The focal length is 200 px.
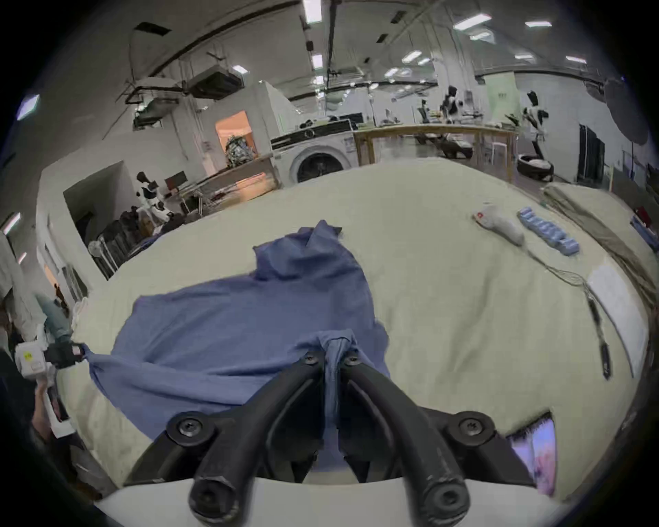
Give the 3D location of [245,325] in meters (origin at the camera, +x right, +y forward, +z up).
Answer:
(-0.122, 0.258, -0.089)

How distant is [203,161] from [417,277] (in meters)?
6.785

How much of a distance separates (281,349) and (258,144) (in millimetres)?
6775

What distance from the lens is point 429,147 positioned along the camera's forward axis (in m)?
4.691

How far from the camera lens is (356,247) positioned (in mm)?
356

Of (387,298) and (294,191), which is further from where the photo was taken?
(294,191)

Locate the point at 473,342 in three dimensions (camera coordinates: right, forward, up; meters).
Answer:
(0.157, 0.164, -0.086)

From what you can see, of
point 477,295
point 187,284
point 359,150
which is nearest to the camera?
point 477,295

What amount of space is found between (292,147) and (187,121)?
5968 millimetres

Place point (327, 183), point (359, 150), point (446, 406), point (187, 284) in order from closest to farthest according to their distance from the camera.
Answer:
point (446, 406)
point (187, 284)
point (327, 183)
point (359, 150)

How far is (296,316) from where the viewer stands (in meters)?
0.223

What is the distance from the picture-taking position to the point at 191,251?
0.578 meters

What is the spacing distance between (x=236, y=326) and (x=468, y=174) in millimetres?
858

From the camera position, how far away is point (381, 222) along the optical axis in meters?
0.409

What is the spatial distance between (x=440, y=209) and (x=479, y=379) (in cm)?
37.5

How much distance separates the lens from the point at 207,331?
25.7 cm

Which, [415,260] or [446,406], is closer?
[446,406]

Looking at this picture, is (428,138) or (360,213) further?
(428,138)

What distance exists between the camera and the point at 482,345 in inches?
6.18

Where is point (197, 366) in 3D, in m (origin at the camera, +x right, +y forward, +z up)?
(-0.181, 0.205, -0.142)

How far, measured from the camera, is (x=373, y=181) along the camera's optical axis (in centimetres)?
66.2

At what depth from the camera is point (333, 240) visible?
0.322m

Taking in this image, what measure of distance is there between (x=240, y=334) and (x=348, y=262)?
189 mm
